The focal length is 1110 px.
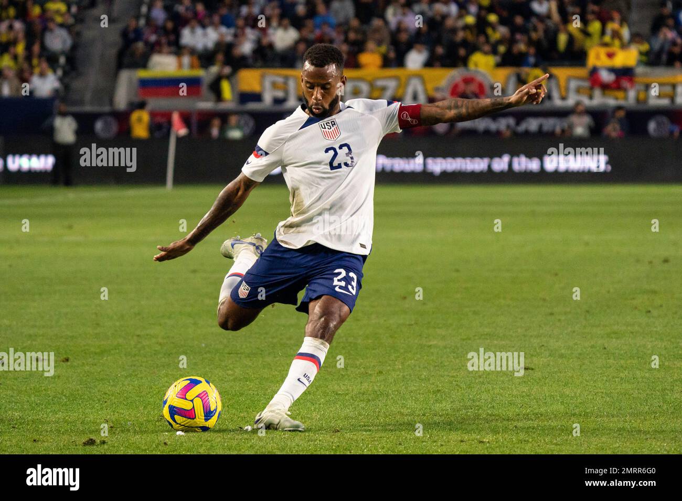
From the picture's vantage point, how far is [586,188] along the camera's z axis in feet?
91.9

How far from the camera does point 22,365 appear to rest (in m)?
8.08

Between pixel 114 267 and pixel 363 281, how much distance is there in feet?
11.2

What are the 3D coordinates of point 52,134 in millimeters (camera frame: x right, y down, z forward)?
(-8110, -3269, 31234)

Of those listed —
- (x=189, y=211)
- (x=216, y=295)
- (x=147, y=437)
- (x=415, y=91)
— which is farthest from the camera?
(x=415, y=91)

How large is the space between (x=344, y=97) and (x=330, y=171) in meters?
25.4

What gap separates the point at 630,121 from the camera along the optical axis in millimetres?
30906

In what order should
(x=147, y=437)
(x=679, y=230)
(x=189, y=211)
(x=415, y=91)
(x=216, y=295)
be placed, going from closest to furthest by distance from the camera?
(x=147, y=437) → (x=216, y=295) → (x=679, y=230) → (x=189, y=211) → (x=415, y=91)

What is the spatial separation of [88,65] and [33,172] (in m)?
6.23

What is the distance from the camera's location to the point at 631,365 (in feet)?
26.0

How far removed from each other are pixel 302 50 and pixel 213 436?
28279 millimetres

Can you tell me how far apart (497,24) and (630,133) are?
17.7 ft

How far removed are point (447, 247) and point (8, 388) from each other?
31.9 ft

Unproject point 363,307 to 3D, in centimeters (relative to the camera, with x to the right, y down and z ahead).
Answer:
(22, 57, 1111)

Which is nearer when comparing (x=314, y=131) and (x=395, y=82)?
(x=314, y=131)

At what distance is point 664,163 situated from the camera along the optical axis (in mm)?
28828

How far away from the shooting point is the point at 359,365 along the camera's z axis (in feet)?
26.7

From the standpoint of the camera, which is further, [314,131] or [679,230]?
[679,230]

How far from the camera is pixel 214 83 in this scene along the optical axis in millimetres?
32156

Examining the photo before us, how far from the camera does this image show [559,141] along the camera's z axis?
2911 centimetres

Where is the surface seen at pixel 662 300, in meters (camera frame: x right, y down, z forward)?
(3.20, 0.50, 11.07)

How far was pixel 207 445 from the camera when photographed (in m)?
5.61

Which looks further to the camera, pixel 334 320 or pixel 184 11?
pixel 184 11
